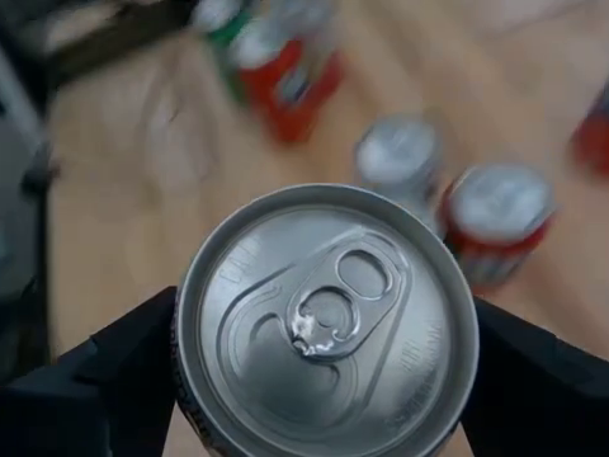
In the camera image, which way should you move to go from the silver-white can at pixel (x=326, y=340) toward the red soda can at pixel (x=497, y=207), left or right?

right

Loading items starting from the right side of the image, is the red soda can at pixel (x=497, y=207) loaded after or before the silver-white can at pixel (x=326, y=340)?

before

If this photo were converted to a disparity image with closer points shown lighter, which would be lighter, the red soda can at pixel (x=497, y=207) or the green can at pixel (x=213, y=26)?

the red soda can

